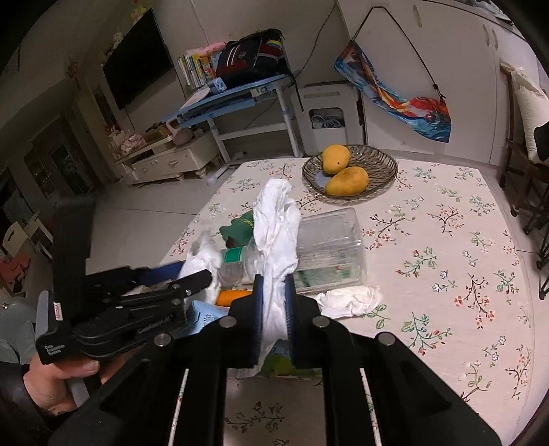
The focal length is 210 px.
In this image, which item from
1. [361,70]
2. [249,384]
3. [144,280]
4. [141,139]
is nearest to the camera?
[249,384]

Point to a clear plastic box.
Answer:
(329, 247)

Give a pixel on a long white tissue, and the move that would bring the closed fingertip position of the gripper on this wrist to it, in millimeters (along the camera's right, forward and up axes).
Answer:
[276, 220], offset (0, 17, 43)

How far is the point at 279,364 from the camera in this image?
12.3 cm

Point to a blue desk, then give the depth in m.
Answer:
(237,100), 0.913 m

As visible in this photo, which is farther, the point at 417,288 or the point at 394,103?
the point at 394,103

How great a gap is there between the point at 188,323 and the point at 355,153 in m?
0.349

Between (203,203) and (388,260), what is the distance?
4.131 ft

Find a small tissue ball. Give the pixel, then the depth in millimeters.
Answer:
(350, 298), 165 millimeters

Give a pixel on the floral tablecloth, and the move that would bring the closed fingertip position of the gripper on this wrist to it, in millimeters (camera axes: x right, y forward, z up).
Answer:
(446, 240), offset (195, 52, 24)

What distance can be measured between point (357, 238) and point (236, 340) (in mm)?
128

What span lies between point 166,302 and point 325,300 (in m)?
0.130

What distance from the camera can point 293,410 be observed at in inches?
4.77

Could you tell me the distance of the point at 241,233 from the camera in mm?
256

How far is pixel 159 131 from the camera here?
144.2 cm

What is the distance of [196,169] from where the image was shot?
1.489 m

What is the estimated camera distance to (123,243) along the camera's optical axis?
4.339ft

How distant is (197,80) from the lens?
111.5cm

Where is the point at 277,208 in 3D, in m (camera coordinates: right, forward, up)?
(0.002, 0.151, 0.016)

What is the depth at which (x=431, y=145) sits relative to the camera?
2.627 feet

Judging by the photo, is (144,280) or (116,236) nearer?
(144,280)

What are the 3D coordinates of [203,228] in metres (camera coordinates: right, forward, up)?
(-0.112, 0.322, 0.003)
